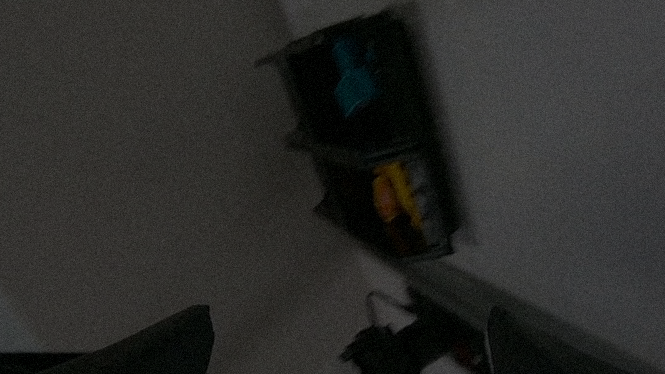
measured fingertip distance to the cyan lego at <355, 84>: 40.7 cm
